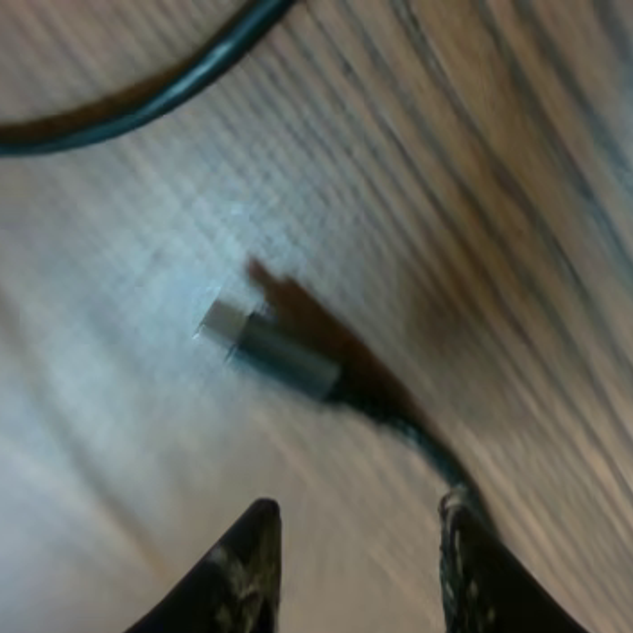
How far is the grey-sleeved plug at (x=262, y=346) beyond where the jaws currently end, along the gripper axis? about 3.5 cm
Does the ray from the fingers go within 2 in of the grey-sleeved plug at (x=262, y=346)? yes
